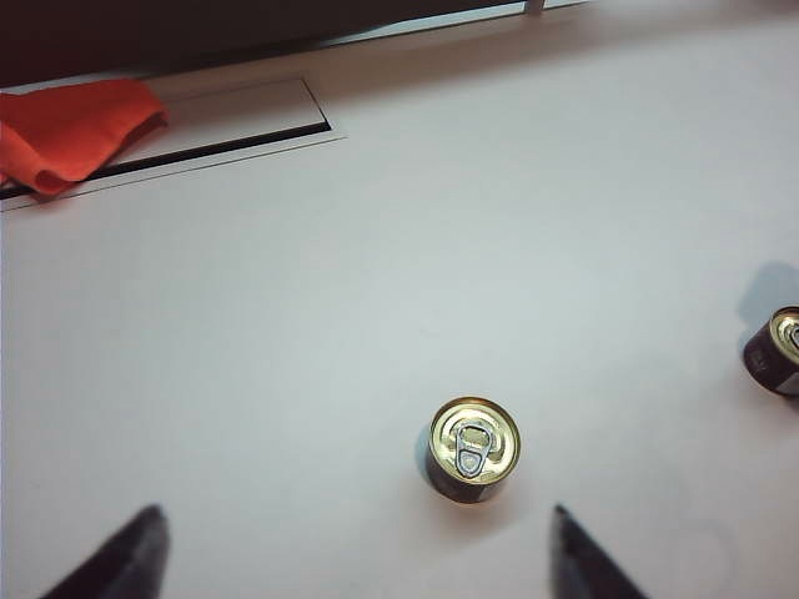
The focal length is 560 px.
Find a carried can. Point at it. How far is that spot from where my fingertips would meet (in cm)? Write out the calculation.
Where the fingertips would meet: pixel (354, 528), depth ≈ 9.5 cm
Carried can: pixel (472, 448), depth ≈ 33.1 cm
Forward = object depth − fingertip depth = 33.1 − 9.5 = 23.6 cm
Right of the fingertips ≈ 4.6 cm
Down from the fingertips ≈ 4.8 cm
Straight-line distance = √(forward² + right² + down²) = √(23.6² + 4.6² + 4.8²) = 24.5 cm
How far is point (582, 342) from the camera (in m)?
0.425
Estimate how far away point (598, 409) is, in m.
0.392
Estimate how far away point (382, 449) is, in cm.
36.5
